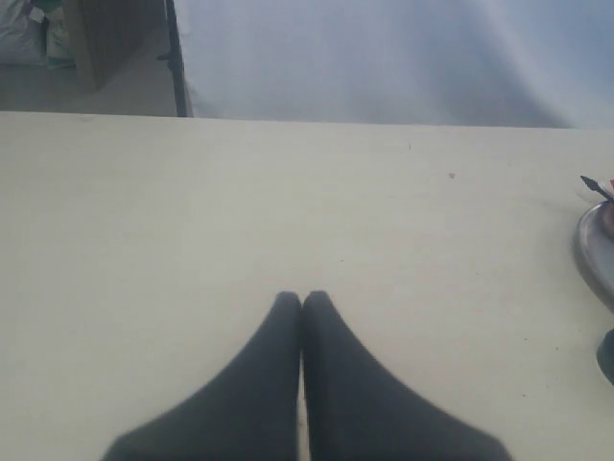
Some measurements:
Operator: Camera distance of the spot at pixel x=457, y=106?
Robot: 828mm
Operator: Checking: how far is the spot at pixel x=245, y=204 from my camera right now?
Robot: 491mm
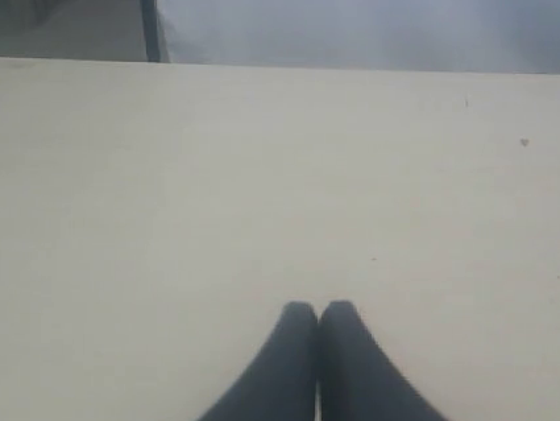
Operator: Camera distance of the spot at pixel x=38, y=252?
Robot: 429mm
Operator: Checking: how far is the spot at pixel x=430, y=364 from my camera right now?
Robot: 348mm
